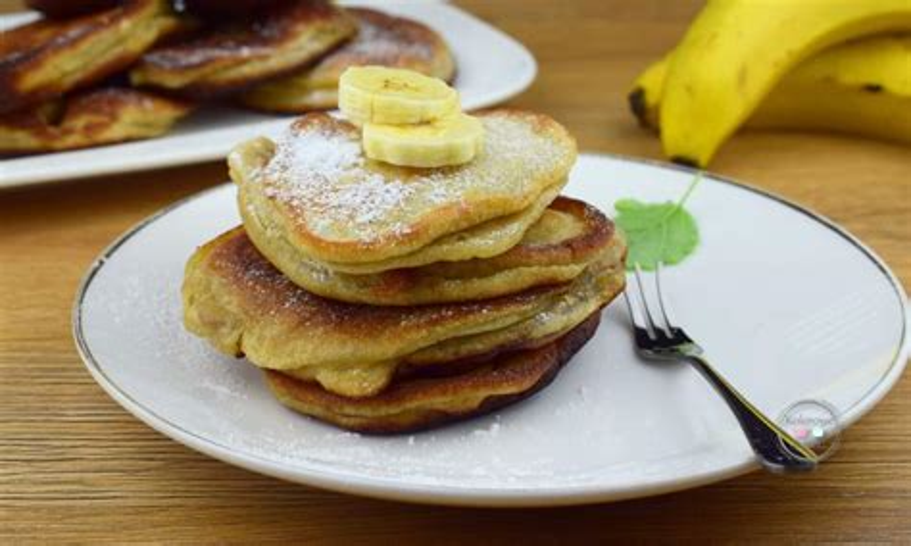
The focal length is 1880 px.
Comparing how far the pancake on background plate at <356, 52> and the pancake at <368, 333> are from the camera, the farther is the pancake on background plate.
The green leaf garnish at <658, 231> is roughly 22 mm across.
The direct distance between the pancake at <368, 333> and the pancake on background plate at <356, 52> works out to 288 mm.
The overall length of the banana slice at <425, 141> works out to 30 mm.
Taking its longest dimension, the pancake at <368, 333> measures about 103 mm.
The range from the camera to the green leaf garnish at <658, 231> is 558 mm.
